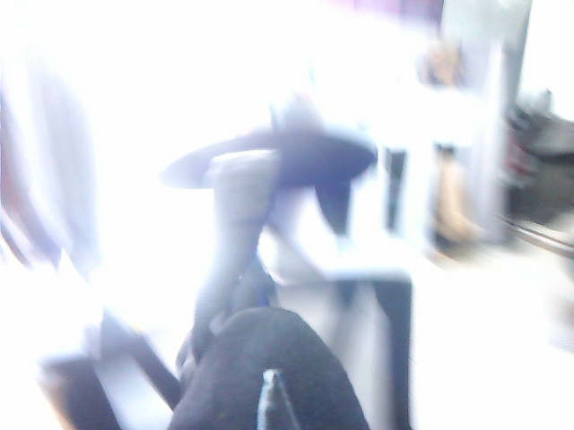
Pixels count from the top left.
### Estimate the distance between the camera and the surface at (396, 298). (Unit: inches)
24.5 in

### Does the surface at (391, 309) sit beyond the 20 in mark from the camera?
yes

### Next, the distance between the surface at (395, 405) and the surface at (409, 393). (Unit: inches)
1.1 in

### What is the depth value of the surface at (409, 393) in inches?
24.4 in

### The surface at (398, 345): less than 49 in from camera?
yes

### Depth estimate for the surface at (373, 342), please. (Unit: inches)
24.3 in

### Report the depth value at the surface at (395, 405). (Unit: inches)
24.2 in

### How far off is the surface at (376, 365) from whoever took this picture in inches?
24.2 in

